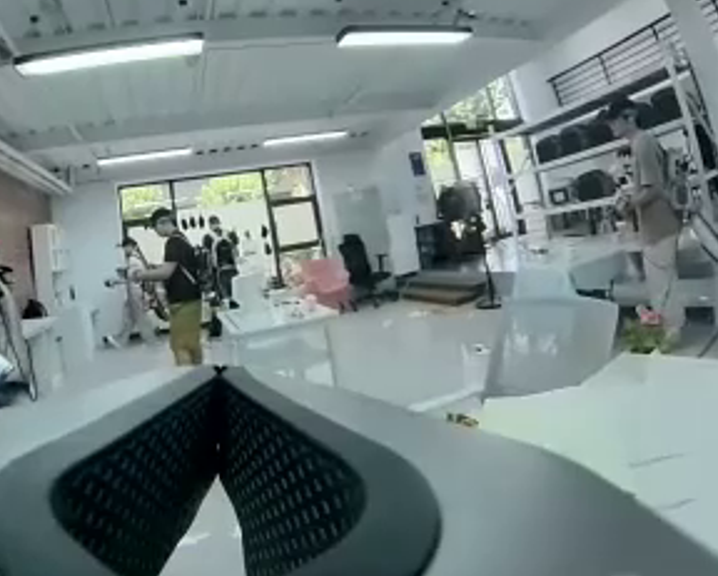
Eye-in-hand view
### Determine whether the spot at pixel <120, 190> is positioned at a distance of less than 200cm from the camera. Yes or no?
no

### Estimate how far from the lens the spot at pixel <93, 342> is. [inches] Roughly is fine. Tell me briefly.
The distance between the lens and the spot at pixel <93, 342> is 173in.

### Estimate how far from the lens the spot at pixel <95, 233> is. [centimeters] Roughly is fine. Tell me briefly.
The spot at pixel <95, 233> sits 431cm from the camera.

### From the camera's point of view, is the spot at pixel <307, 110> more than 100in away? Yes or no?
yes

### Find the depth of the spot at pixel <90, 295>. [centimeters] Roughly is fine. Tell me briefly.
The range from the camera to the spot at pixel <90, 295> is 441cm.

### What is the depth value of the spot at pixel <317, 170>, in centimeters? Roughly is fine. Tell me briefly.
Looking through the camera, the spot at pixel <317, 170> is about 510cm away.

